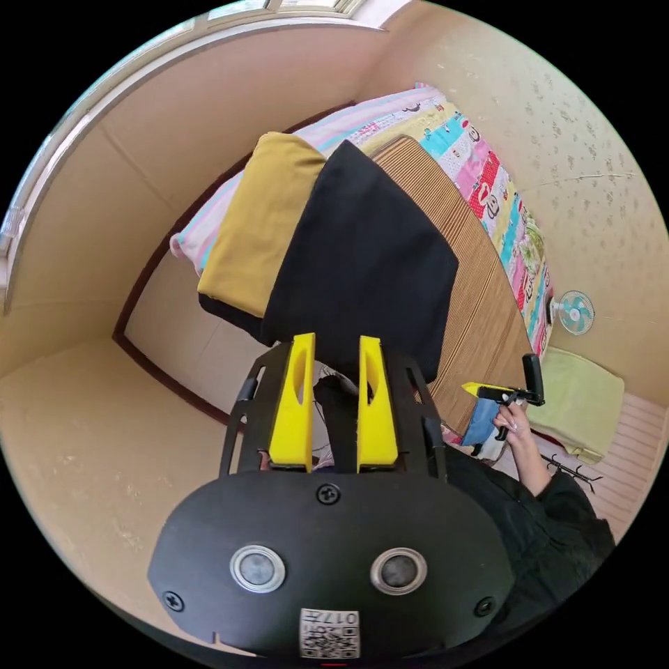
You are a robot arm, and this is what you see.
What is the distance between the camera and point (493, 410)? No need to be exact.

0.80 meters.

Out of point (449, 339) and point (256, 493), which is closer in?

Point (256, 493).

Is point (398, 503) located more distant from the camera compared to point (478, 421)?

No.

